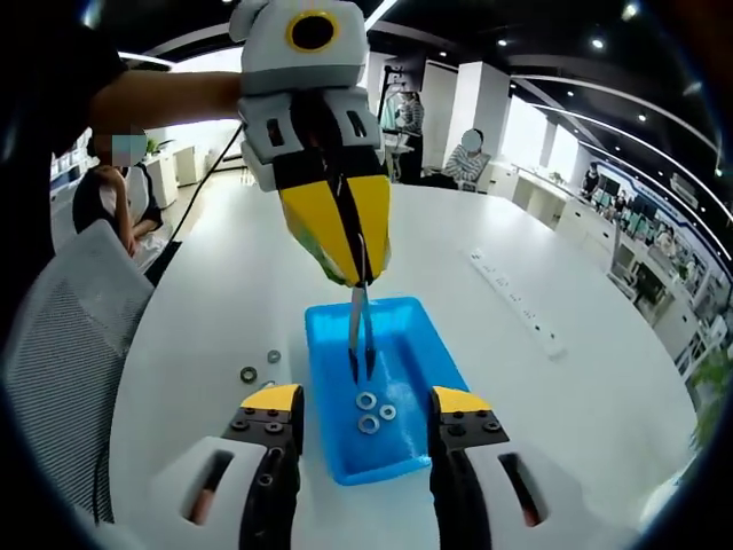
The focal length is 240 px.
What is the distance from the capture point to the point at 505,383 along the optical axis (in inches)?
9.31

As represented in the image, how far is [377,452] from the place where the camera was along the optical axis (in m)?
0.170

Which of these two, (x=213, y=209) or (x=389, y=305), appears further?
(x=213, y=209)

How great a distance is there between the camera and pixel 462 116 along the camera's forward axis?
3.330 metres

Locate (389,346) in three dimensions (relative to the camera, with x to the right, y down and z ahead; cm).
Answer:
(2.4, 7.6, 26.7)

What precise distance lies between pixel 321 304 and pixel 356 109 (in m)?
0.243

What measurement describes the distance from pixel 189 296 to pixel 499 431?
0.383m

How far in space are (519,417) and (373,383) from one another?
0.173m

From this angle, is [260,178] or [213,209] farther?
[213,209]

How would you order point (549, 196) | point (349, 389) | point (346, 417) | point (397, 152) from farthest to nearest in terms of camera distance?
point (549, 196) > point (397, 152) > point (349, 389) > point (346, 417)

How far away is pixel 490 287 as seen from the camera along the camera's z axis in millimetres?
389

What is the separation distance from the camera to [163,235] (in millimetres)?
704

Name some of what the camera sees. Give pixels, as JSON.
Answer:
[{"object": "thin metal tweezers", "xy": [356, 328]}]

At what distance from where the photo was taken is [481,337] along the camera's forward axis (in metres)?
0.294

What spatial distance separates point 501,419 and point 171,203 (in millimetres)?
3827

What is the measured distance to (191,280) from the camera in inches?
12.30

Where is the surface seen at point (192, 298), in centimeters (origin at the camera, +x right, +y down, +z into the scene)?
(-25.4, 2.7, 28.4)

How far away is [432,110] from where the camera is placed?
3.462 metres
